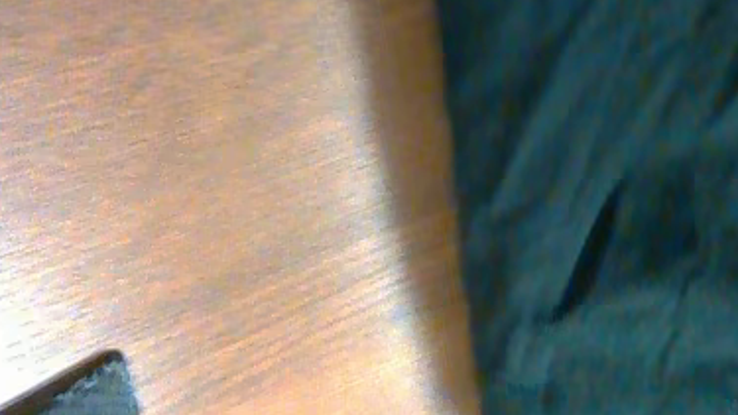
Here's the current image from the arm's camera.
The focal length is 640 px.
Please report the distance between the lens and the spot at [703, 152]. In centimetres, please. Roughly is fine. 23 centimetres.
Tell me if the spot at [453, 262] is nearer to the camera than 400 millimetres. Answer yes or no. Yes.
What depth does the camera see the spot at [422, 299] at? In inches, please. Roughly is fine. 9 inches.
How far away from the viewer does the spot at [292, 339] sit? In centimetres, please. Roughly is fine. 22 centimetres.
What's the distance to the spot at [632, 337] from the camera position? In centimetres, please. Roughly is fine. 27 centimetres.
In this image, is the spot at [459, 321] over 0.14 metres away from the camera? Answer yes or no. Yes.
